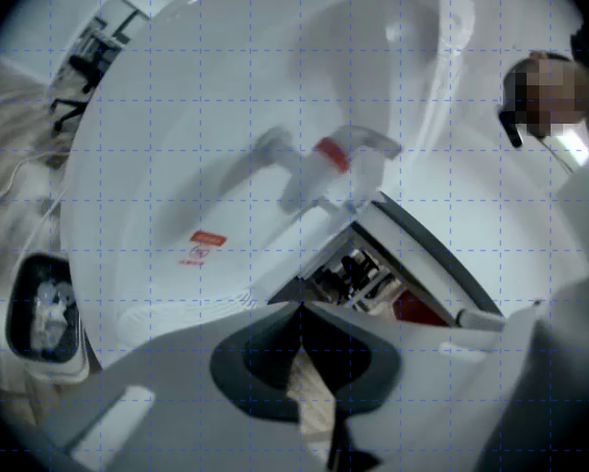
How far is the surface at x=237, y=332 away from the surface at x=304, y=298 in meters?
1.147 m
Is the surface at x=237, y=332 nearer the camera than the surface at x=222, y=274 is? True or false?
true
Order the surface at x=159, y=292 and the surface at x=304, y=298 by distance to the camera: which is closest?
the surface at x=159, y=292
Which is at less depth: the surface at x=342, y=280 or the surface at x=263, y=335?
the surface at x=263, y=335
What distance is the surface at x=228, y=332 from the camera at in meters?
0.064 m
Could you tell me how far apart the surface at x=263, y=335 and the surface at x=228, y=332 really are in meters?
0.017 m
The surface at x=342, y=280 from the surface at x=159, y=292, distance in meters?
1.652 m
